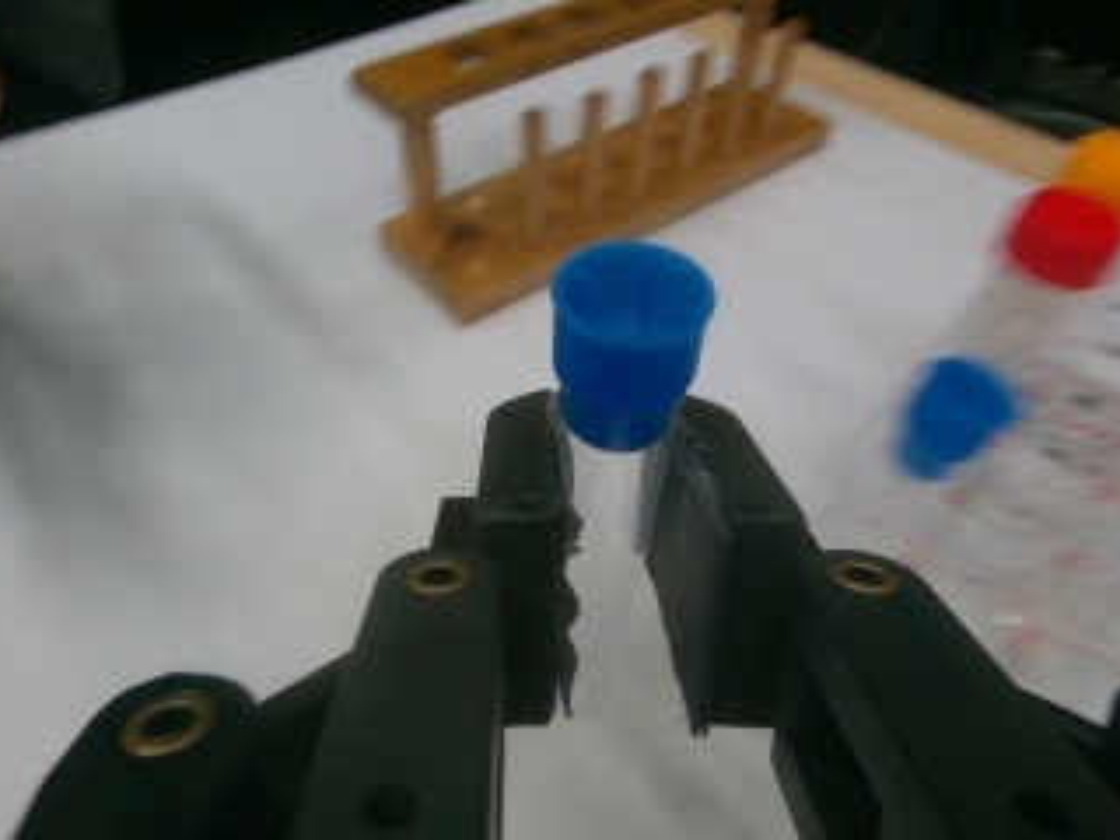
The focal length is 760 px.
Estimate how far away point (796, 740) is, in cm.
7.5
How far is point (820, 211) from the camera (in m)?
0.372
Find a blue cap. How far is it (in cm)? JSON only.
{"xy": [635, 344], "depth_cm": 6.0}
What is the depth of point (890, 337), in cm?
31.1
